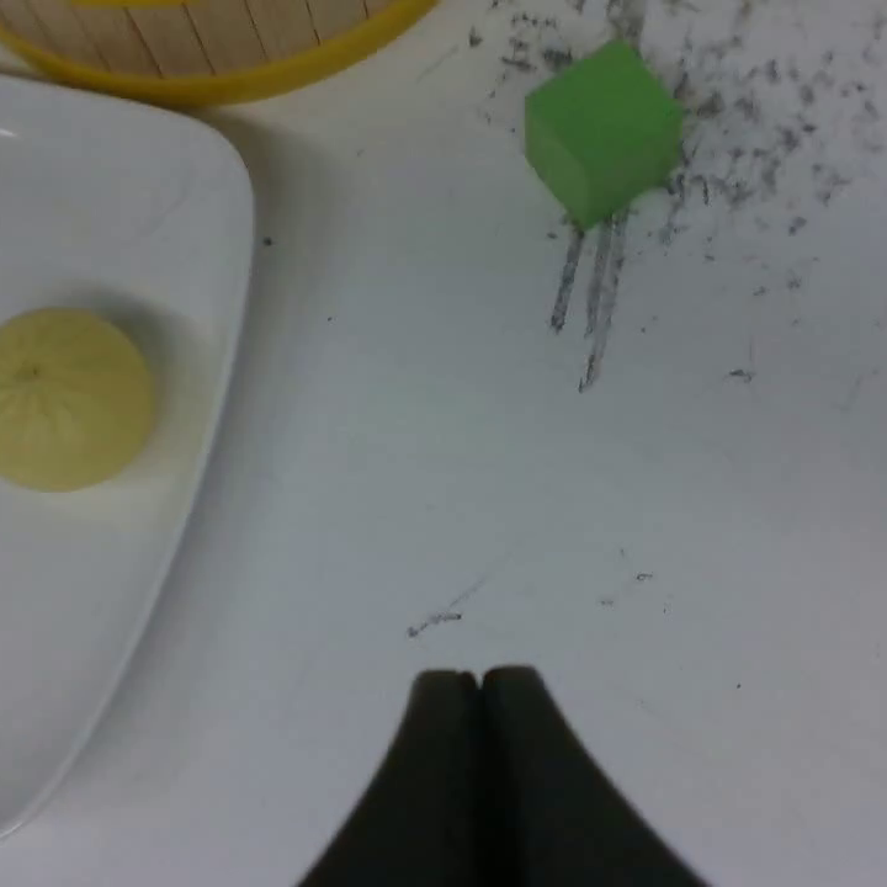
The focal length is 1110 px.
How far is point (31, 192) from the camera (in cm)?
37.3
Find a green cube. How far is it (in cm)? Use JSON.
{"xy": [600, 112], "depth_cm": 33.0}
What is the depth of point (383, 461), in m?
0.343
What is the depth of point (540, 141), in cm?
34.6
